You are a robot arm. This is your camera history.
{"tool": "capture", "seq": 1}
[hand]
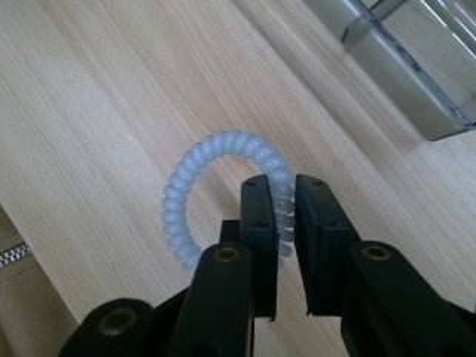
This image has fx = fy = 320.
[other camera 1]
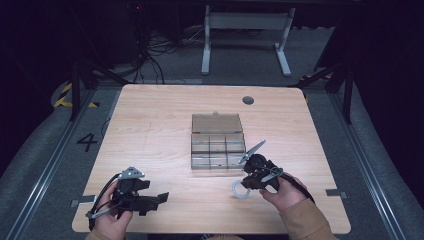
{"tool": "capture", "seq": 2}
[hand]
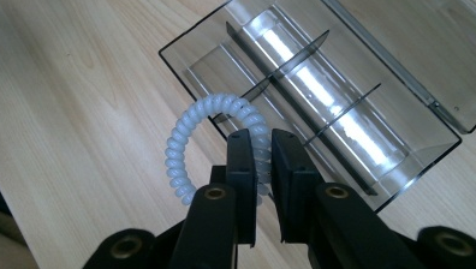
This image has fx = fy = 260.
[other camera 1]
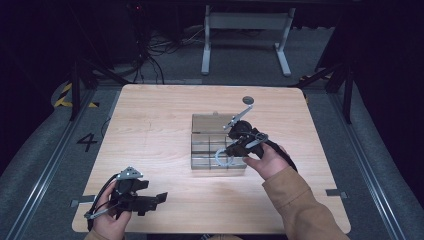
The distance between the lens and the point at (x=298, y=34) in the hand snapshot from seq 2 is 24cm.
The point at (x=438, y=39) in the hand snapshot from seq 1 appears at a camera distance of 15cm.
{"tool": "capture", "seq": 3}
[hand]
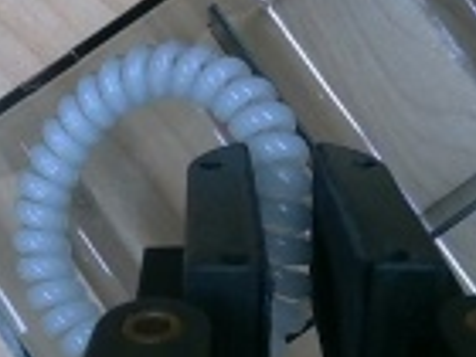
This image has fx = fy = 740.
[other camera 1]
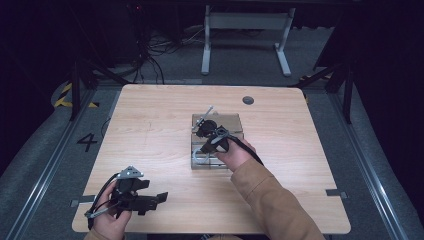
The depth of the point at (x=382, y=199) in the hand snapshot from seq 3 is 8cm.
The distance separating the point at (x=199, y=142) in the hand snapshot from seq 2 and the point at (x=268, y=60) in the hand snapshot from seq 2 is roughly 9cm.
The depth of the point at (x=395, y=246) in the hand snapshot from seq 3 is 7cm.
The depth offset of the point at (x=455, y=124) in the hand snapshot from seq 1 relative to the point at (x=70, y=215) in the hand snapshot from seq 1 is -6cm.
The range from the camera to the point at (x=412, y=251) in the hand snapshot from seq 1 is 15cm.
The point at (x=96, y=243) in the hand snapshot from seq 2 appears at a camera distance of 22cm.
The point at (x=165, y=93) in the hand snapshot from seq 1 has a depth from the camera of 17cm.
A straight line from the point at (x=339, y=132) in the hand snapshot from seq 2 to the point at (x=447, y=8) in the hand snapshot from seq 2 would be 15cm long.
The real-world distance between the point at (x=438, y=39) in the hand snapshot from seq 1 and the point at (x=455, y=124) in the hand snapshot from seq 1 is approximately 7cm.
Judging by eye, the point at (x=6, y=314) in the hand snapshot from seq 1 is 17cm from the camera.
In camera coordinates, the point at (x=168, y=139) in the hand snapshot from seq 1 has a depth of 17cm.
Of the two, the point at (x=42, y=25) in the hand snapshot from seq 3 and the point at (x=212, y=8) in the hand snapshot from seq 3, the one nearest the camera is the point at (x=212, y=8) in the hand snapshot from seq 3.
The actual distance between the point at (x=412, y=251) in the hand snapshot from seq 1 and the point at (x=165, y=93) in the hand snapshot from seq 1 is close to 15cm.
